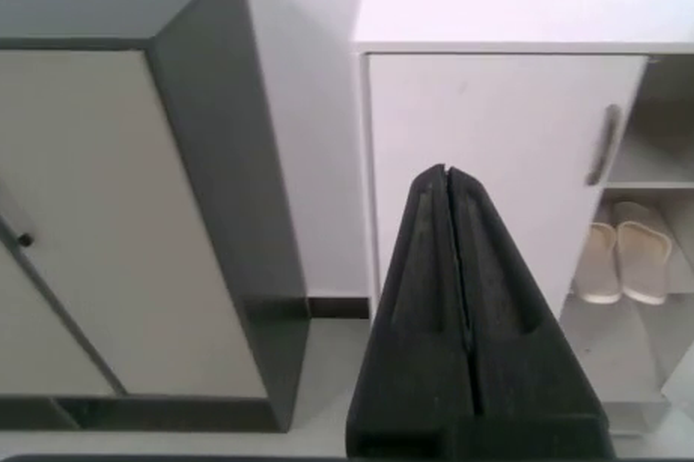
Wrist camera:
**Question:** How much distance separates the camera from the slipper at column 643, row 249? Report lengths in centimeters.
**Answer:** 77 cm

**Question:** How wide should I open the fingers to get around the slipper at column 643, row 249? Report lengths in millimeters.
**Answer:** 81 mm

